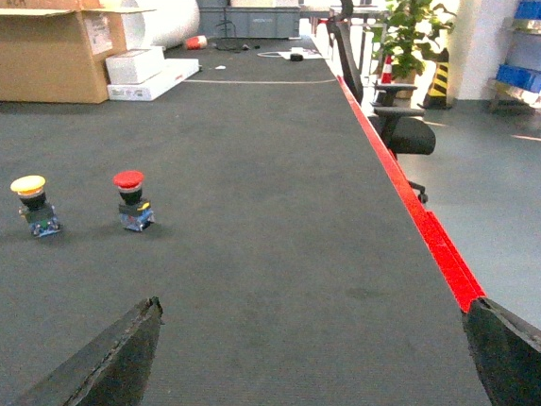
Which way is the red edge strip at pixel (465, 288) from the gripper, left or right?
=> right
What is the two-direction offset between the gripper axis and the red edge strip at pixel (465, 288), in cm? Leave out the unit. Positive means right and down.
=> (20.6, 21.7)
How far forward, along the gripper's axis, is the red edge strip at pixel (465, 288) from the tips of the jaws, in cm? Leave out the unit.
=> 27.1
